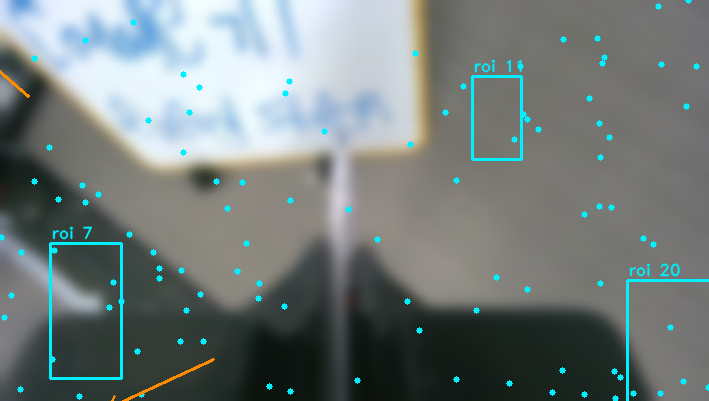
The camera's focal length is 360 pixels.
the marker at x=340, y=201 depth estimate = 14.6 centimeters
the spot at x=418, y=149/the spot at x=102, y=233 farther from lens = the spot at x=102, y=233
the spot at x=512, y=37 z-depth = 33.3 centimeters
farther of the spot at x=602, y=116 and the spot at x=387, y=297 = the spot at x=602, y=116
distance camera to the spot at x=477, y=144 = 35.1 centimeters
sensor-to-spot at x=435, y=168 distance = 36.2 centimeters
